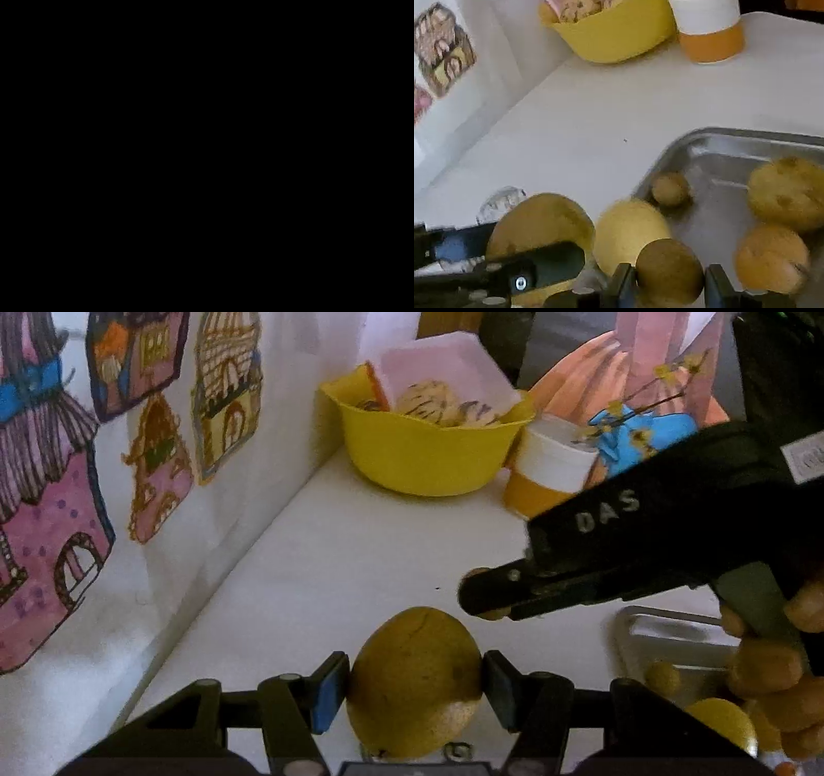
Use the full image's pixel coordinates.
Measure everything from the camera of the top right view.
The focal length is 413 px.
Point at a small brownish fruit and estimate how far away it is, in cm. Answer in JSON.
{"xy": [669, 271], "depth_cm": 14.0}
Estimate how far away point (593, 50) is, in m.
0.515
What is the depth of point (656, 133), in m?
0.421
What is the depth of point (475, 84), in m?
0.488
